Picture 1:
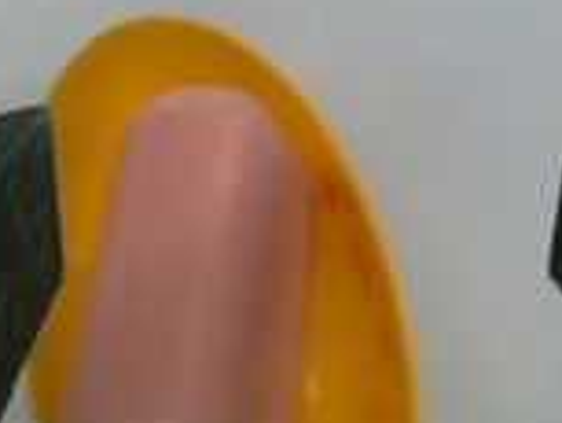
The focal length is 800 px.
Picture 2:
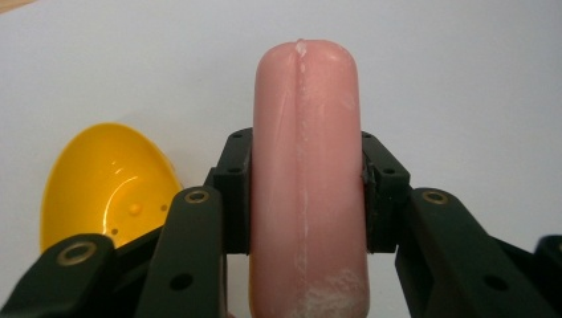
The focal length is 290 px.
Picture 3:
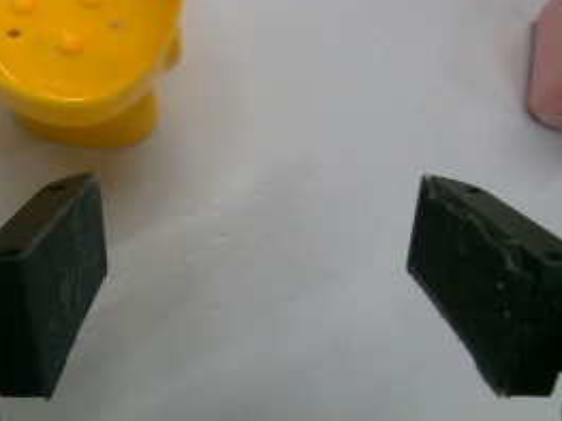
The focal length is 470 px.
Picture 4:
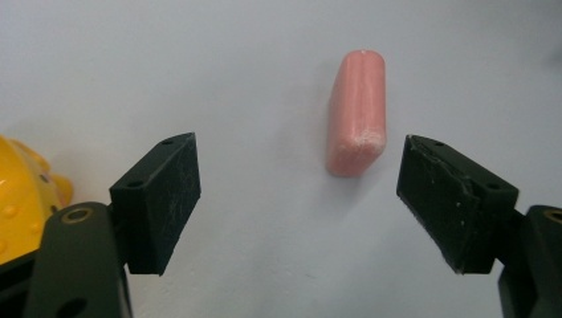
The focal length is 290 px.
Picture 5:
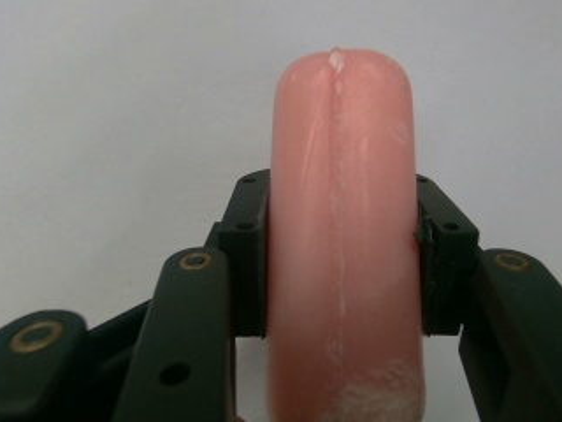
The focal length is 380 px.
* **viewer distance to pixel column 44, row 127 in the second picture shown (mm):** 222
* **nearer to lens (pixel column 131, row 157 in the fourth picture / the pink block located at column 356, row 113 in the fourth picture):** pink block located at column 356, row 113 in the fourth picture
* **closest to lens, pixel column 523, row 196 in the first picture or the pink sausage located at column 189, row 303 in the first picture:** pink sausage located at column 189, row 303 in the first picture
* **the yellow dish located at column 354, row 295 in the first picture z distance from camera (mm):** 166
